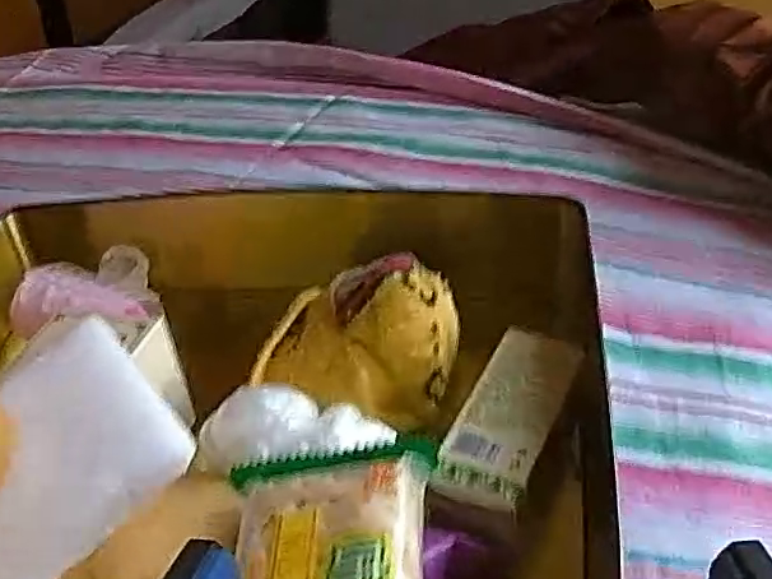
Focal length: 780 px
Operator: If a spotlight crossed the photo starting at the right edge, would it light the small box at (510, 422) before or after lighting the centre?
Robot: before
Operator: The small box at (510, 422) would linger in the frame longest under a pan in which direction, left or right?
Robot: right
